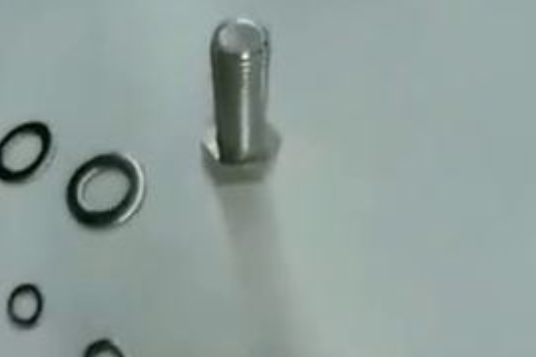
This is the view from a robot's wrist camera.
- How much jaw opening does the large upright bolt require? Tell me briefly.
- About 0.8 inches, judging by the image.
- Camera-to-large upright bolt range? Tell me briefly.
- About 5.4 inches.
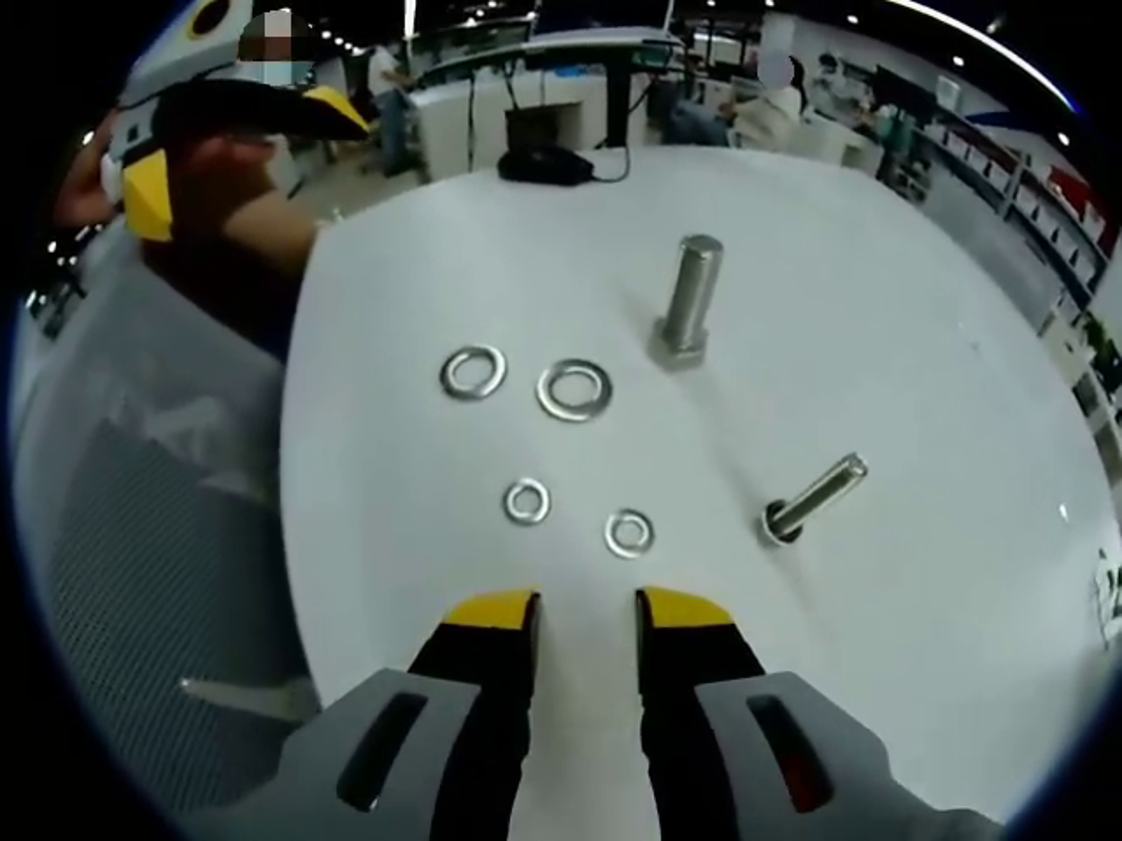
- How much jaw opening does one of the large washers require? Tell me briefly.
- About 1.4 inches, judging by the image.
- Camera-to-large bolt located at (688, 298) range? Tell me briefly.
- About 6.1 inches.
